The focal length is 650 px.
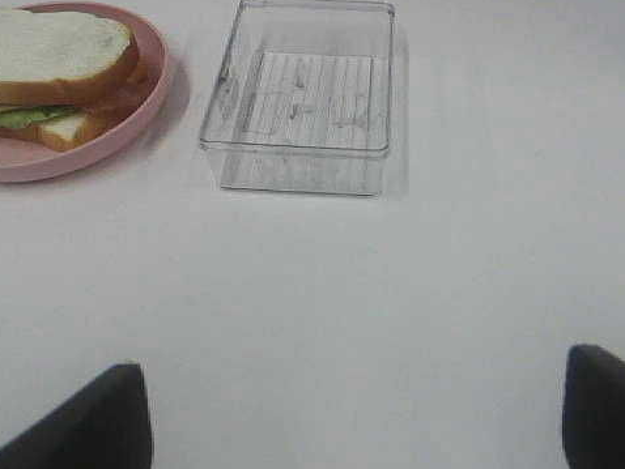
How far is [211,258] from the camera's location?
0.445m

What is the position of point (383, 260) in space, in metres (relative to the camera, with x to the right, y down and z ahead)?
(0.048, 0.018, 0.439)

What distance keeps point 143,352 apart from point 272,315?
0.080m

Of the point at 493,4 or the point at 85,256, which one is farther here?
the point at 493,4

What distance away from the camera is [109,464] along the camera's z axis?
103 millimetres

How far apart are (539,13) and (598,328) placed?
35.2cm

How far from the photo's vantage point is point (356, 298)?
16.53 inches

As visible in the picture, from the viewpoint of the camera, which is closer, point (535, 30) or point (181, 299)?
point (181, 299)

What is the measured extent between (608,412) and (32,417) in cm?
35.1

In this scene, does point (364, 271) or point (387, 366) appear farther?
point (364, 271)

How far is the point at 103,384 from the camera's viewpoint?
0.354 ft

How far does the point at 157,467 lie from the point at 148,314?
9.9 centimetres

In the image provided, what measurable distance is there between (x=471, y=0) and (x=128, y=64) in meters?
0.338

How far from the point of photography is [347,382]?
1.257ft

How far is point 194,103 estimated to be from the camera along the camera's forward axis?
54.8 cm

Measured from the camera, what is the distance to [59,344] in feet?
1.336

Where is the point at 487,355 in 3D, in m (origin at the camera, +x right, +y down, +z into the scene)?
(0.105, 0.073, 0.390)

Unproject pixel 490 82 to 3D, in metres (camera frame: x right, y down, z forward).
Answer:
(0.154, -0.131, 0.556)

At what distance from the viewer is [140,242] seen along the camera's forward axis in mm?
456

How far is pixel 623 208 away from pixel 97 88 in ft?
1.284

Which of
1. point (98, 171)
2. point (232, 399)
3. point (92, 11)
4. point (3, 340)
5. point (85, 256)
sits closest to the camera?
point (232, 399)

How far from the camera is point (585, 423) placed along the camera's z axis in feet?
0.358

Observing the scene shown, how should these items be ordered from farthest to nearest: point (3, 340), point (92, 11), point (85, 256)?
point (92, 11) > point (85, 256) > point (3, 340)
